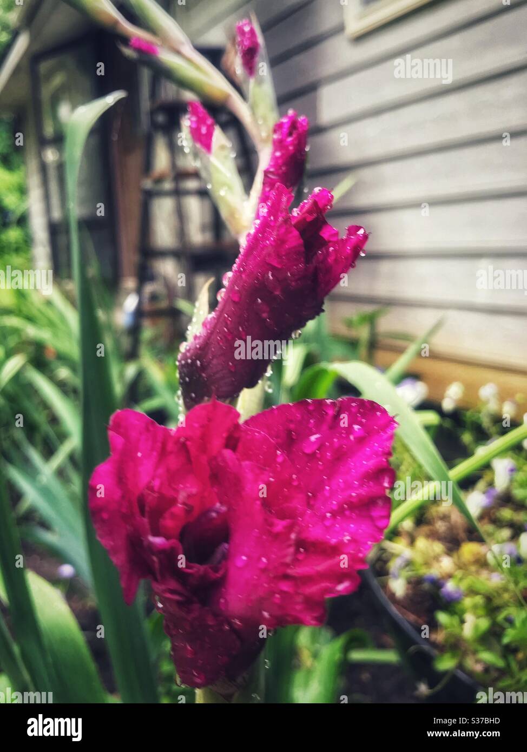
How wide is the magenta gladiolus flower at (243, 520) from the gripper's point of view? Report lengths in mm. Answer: 90 millimeters
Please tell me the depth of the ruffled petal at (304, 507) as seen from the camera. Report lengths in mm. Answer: 212 millimeters
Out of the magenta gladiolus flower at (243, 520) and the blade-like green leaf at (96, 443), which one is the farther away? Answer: the blade-like green leaf
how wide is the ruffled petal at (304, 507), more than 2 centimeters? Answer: yes
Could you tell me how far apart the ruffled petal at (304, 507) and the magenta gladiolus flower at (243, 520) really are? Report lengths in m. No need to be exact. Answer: 0.02 meters
